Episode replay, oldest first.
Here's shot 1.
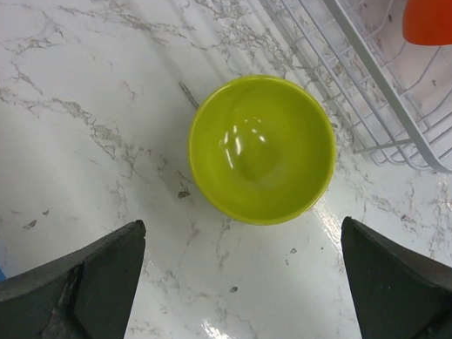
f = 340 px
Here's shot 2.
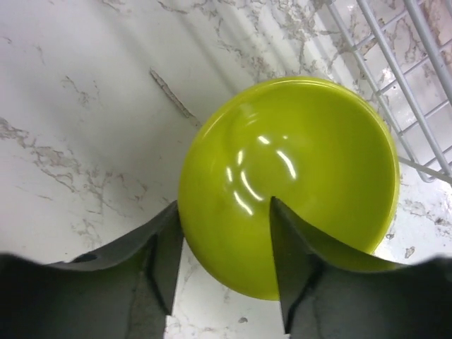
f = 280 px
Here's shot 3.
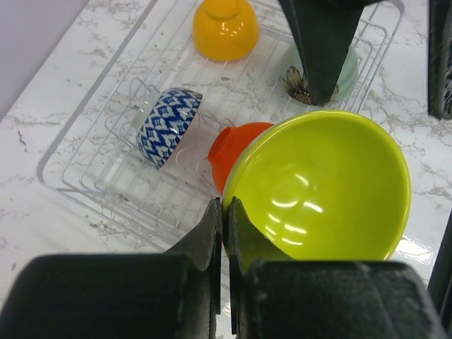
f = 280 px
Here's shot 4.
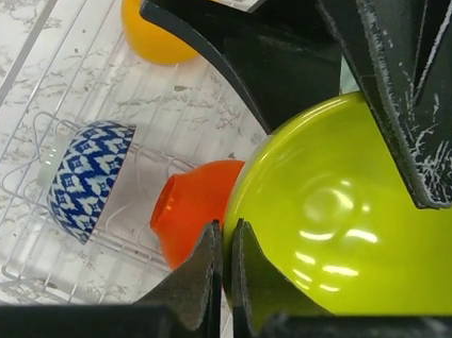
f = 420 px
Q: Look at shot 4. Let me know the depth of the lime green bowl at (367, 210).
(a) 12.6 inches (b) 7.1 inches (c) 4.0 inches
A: (b) 7.1 inches
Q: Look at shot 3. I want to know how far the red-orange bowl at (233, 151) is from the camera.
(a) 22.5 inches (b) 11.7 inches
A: (b) 11.7 inches
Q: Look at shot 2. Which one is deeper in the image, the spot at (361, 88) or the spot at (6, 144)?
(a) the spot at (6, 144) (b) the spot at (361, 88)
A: (b) the spot at (361, 88)
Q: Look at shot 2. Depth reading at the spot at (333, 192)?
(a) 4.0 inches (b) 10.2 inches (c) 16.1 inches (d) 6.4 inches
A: (d) 6.4 inches
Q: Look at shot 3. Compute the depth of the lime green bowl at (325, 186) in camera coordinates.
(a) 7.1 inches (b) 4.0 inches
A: (a) 7.1 inches
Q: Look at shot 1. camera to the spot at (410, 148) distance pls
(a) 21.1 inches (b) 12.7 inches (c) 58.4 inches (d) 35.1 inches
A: (b) 12.7 inches
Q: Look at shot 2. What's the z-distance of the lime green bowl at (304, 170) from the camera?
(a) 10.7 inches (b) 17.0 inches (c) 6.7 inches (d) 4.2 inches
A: (c) 6.7 inches
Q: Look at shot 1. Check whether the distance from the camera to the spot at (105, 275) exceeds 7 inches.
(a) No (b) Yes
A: (a) No
